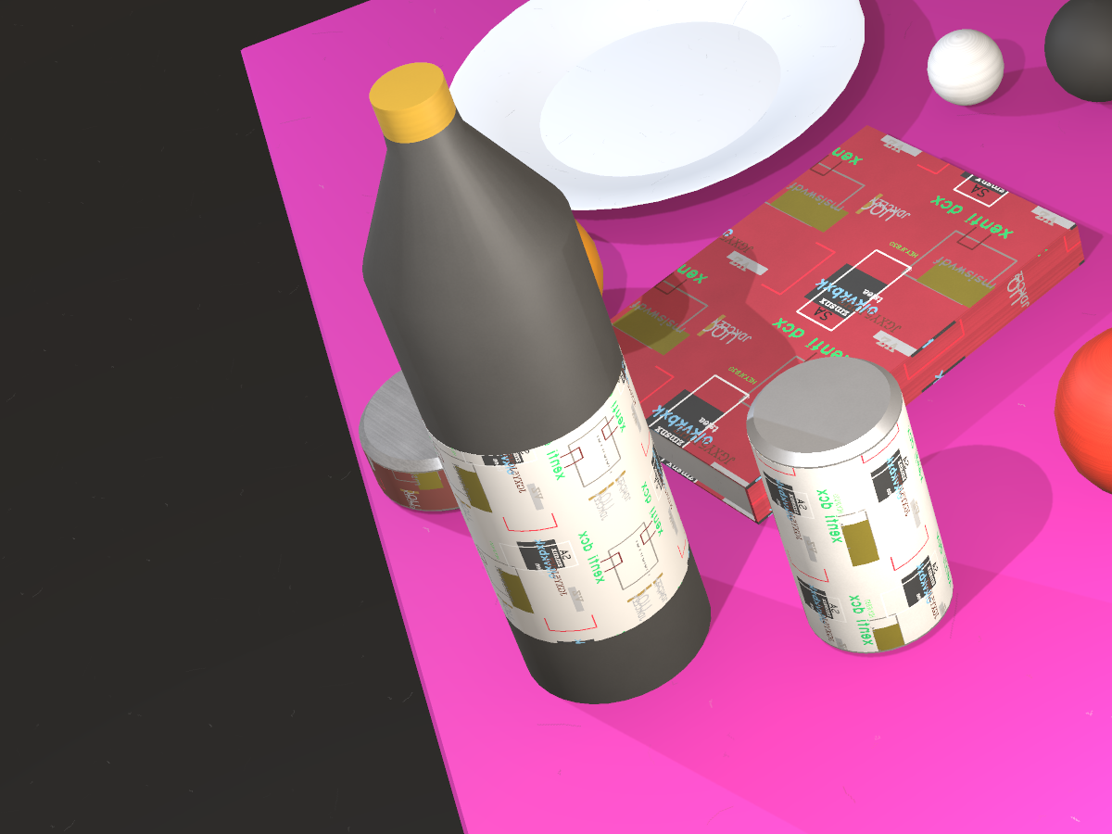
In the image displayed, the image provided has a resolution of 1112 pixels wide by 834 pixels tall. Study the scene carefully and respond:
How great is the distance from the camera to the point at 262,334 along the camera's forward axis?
3.145 m

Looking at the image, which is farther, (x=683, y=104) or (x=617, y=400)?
(x=683, y=104)

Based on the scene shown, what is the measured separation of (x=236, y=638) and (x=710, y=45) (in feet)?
4.327

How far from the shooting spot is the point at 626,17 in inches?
64.94

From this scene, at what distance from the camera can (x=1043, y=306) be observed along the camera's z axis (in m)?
1.380

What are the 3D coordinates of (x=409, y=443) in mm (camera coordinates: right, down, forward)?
(-71, 13, 1382)

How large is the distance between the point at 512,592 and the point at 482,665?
3.21 inches

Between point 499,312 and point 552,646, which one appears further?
point 552,646

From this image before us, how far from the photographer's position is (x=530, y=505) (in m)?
1.188

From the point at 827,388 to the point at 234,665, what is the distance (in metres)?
1.649

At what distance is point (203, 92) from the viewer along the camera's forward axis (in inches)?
139.57

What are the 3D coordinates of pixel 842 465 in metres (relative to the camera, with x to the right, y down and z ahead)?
(0.117, 0.020, 1.167)

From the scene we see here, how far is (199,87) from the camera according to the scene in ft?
11.665

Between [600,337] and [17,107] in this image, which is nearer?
[600,337]

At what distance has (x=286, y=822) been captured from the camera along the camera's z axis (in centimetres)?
259.7

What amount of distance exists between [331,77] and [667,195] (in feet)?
0.992

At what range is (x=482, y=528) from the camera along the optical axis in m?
1.214
